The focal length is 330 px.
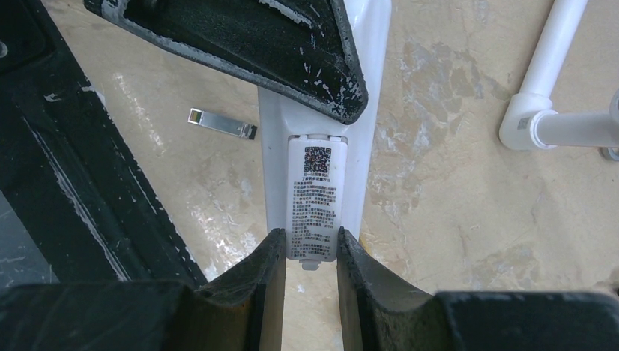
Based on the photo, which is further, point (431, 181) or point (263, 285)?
point (431, 181)

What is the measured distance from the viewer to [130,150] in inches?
11.27

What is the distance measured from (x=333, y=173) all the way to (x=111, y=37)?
25.5cm

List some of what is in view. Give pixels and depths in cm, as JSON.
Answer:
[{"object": "labelled battery cover", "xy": [317, 197], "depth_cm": 13.4}]

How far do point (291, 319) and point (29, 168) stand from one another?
0.265 meters

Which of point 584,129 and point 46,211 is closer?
point 584,129

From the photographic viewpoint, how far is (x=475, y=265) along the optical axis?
32.1 centimetres

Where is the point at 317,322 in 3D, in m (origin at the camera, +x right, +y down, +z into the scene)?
(0.008, 0.142, 0.312)

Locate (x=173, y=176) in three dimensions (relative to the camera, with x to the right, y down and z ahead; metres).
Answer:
(-0.120, 0.001, 0.290)

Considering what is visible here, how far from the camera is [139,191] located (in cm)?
29.0

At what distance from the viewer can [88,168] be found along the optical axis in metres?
0.285

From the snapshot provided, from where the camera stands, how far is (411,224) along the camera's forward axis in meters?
0.311

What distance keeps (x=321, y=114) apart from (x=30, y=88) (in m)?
0.284

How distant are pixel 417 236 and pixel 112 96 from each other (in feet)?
0.993

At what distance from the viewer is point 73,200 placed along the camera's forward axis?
284mm

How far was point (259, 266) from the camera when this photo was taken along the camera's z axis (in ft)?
0.309

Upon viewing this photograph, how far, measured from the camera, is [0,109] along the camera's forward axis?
274mm
